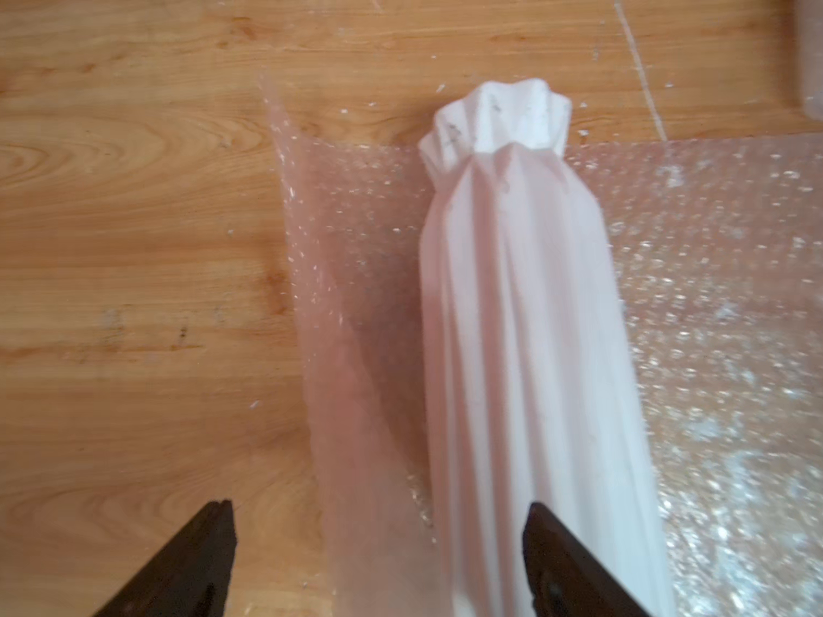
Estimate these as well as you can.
Operator: Ignoring left-right and up-down, how far ahead of the fingers along the gripper's axis is the vase located at 526,337?
A: 1.2 inches B: 1.7 inches
Robot: B
Operator: From the wrist camera view, is the vase located at 526,337 on the gripper's left side?
A: No B: Yes
Robot: A
Operator: up or down in the cam view to aim at the vase located at 526,337
A: down B: up
Robot: B
